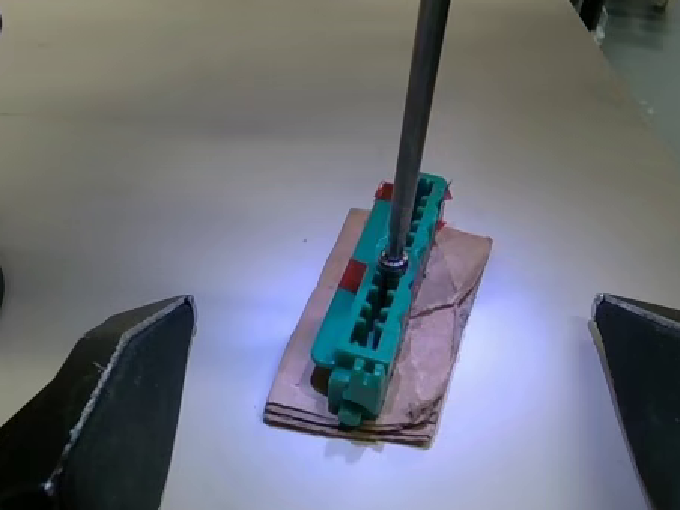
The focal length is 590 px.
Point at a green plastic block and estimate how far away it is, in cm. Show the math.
Pixel: (361, 328)
Edge pixels: (342, 286), (409, 307)
Size in pixels = √((409 - 342)² + (307 - 286)²) = 70 px
Actual size ≈ 1.1 cm
Depth = focal length · actual size / size in pixels = 590 · 1.1 / 70 = 9.3 cm
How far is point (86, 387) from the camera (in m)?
0.07
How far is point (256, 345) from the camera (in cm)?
10.4
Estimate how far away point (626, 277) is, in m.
0.11
